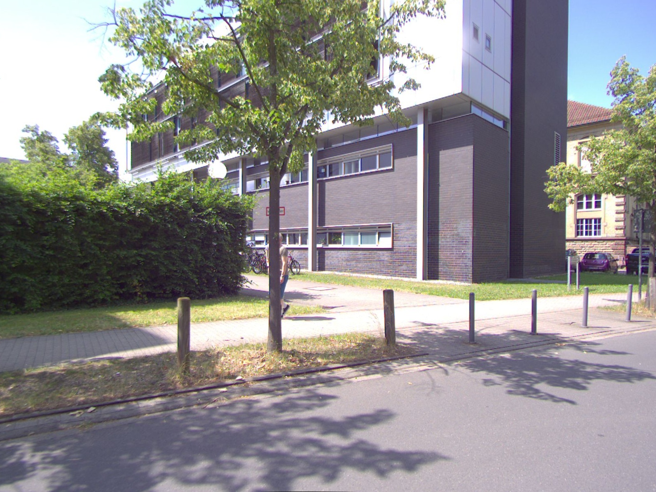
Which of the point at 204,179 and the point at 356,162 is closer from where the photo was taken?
the point at 204,179

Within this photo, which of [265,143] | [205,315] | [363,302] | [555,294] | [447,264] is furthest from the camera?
[447,264]

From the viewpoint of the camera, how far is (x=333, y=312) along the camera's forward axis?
343 inches

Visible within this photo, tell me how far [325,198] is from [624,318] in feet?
53.4

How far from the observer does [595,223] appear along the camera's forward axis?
3784 centimetres

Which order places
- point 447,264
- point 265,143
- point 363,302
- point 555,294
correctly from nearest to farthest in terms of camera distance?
point 265,143 → point 363,302 → point 555,294 → point 447,264

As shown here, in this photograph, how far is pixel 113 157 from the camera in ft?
178

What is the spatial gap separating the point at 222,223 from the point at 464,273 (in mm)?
11214

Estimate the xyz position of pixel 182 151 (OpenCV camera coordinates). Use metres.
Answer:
(-1.90, -1.19, 5.18)

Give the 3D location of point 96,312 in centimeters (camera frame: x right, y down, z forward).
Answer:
(-461, 127, 779)

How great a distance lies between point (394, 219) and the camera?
20.2 metres

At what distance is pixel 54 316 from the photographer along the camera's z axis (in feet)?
24.1

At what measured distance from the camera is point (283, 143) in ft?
19.3

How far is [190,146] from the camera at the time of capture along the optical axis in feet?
17.1

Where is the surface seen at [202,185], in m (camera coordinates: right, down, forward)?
(-3.78, -1.73, 11.93)

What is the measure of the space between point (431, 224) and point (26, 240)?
15.3m

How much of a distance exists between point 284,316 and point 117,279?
16.4 feet

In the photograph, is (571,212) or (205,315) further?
(571,212)

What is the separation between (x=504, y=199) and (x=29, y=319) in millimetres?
21761

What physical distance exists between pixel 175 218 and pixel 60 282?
3207 millimetres

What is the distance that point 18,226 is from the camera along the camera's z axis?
8315 mm

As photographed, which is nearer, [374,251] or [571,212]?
[374,251]

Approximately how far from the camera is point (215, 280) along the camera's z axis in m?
12.0
